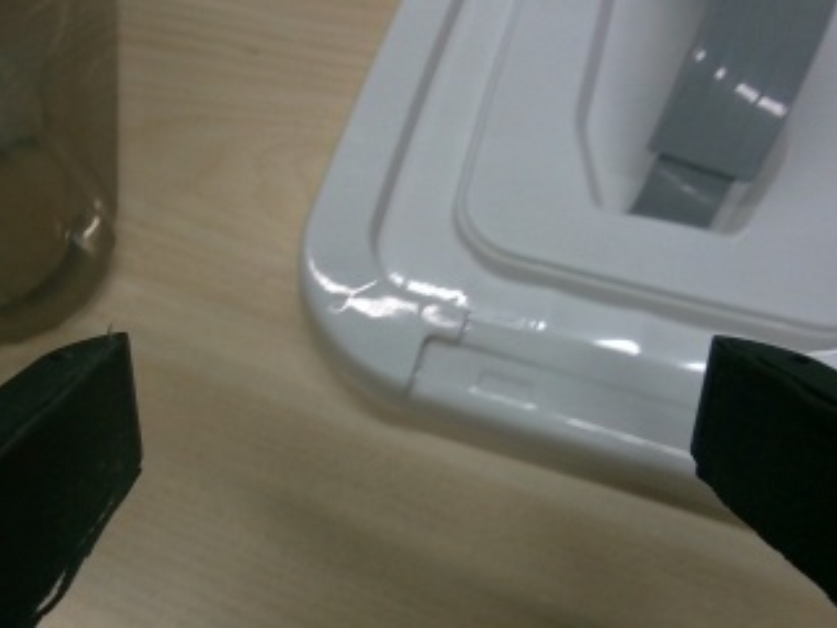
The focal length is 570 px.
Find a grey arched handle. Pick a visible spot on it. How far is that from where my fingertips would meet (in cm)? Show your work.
Where the fingertips would meet: pixel (407, 346), depth ~ 11.2 cm
Grey arched handle: pixel (749, 58), depth ~ 12.1 cm
Forward = object depth - fingertip depth = 12.1 - 11.2 = 0.9 cm
Right of the fingertips ~ 7.4 cm
Down from the fingertips ~ -6.1 cm
Distance = sqrt(forward**2 + right**2 + down**2) = sqrt(0.9**2 + 7.4**2 + (-6.1)**2) = 9.6 cm
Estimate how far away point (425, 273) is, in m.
0.135
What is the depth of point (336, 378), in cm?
13.6
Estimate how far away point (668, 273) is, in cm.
12.8
